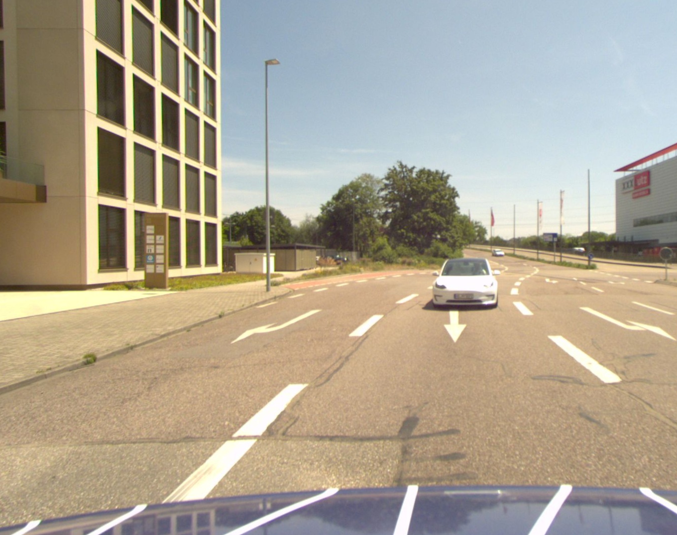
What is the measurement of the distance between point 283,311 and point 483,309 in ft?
20.3

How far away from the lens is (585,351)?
6930 mm

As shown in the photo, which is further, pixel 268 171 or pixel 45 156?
pixel 45 156

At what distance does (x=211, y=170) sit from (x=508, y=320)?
28078mm

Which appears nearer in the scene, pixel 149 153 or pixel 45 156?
pixel 45 156

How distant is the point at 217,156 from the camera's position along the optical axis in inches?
1380

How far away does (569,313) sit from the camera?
11.3 m

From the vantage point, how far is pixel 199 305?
1662 centimetres

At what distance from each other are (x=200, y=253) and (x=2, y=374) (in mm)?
25011

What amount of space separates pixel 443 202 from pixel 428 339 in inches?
2104

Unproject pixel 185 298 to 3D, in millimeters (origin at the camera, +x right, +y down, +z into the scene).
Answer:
(-5739, 1196, 19224)

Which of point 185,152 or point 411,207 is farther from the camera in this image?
point 411,207

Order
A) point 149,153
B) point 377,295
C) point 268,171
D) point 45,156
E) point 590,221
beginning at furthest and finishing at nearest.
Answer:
point 590,221
point 149,153
point 45,156
point 268,171
point 377,295

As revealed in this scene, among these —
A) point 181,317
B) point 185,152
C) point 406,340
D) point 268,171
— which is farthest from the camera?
point 185,152

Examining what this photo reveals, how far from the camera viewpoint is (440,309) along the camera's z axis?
13.1 metres

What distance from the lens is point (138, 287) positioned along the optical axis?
923 inches

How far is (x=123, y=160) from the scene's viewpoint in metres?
24.5

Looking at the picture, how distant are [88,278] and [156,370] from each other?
16.3 meters

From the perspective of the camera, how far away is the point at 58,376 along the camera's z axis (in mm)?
7837

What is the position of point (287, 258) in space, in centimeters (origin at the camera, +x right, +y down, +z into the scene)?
(-454, -93, 4680)

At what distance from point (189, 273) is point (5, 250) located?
9.93m

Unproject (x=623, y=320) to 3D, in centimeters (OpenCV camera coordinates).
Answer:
(683, 127, 979)

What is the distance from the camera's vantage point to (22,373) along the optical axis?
804 cm
